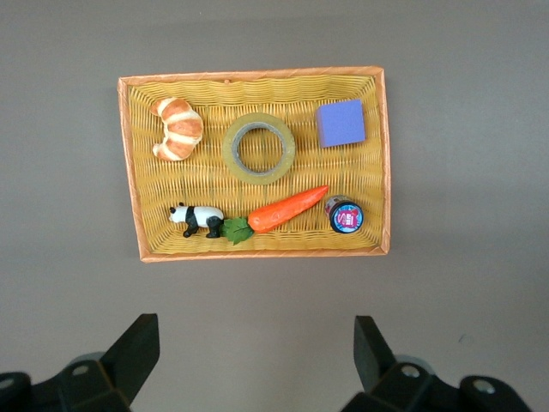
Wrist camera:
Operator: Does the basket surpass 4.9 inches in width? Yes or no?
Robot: yes
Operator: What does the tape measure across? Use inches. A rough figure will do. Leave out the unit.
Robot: 4
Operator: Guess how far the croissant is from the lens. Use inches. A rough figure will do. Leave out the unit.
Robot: 20
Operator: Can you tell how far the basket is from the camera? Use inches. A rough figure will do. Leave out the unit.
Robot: 22
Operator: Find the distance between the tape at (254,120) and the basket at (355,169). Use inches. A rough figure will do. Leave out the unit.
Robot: 7
